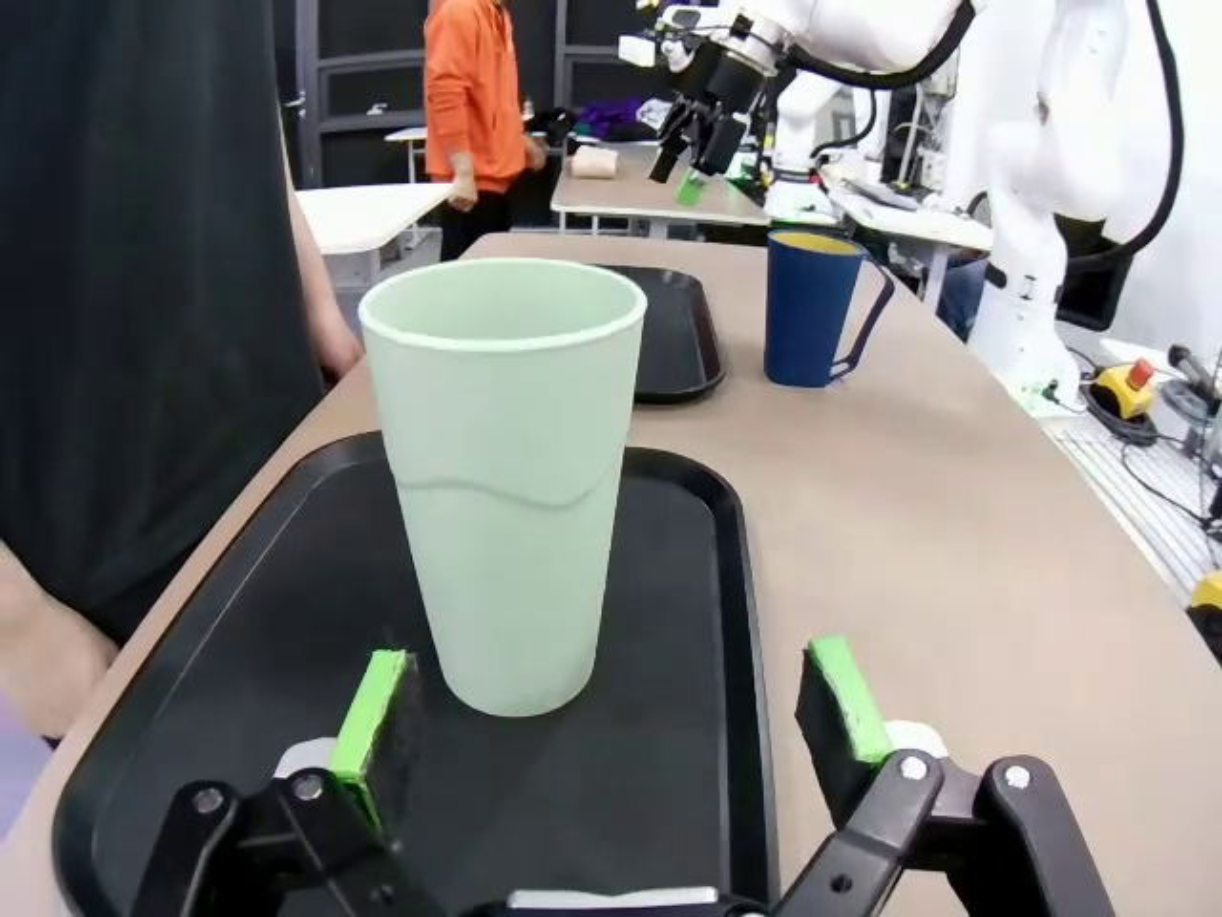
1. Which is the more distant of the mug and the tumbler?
the mug
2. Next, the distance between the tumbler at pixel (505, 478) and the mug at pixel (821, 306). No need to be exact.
0.39 m
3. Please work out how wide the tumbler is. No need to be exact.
0.07 m
